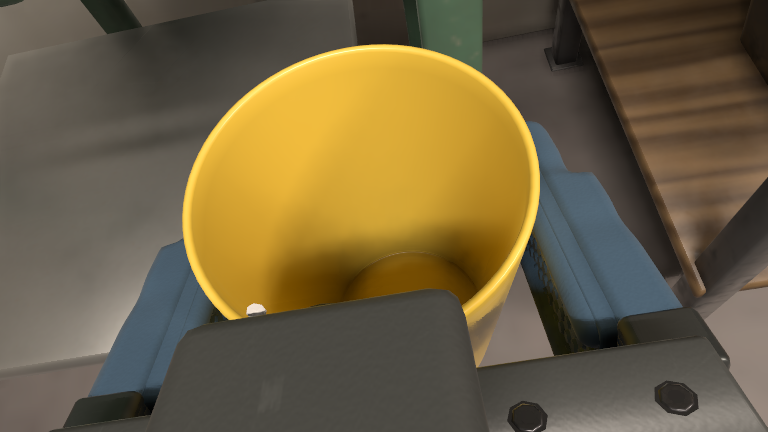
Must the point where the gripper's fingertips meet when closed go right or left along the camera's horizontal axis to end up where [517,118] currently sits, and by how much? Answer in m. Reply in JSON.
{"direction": "right", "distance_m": 0.029}

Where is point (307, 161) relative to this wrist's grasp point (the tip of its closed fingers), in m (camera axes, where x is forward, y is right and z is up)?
(-0.009, -0.020, 0.008)

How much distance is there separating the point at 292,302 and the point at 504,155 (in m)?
0.076

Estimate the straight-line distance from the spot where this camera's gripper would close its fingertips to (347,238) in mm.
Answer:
33

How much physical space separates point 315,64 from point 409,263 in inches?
3.80

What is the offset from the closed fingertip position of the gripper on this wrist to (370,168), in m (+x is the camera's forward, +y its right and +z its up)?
(0.004, -0.002, 0.007)

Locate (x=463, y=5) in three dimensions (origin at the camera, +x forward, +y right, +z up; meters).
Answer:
(0.335, 0.050, 0.132)

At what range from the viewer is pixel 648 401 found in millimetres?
64

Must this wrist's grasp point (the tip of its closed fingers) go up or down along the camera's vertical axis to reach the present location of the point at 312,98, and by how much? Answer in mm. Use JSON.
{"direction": "up", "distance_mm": 22}

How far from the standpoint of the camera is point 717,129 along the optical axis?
773mm

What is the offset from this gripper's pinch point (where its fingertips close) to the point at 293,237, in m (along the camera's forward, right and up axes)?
(0.002, -0.025, -0.014)

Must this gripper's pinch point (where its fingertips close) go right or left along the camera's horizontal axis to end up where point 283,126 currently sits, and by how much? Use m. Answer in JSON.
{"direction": "left", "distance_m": 0.024}

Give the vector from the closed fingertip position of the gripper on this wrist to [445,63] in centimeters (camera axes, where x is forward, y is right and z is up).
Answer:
(-3.8, 1.6, 2.7)

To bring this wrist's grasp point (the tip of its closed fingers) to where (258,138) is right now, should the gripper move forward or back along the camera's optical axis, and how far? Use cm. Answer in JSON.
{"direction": "back", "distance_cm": 2.6}

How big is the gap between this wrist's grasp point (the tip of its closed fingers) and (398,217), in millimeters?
29

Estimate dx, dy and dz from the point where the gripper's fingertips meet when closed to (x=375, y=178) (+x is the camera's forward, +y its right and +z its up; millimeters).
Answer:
(8, -1, 4)

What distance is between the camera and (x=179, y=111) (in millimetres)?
416

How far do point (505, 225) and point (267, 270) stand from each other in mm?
64

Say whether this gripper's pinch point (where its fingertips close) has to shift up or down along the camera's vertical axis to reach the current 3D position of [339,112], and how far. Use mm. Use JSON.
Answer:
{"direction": "up", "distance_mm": 20}

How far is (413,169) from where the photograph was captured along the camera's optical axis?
0.161 metres
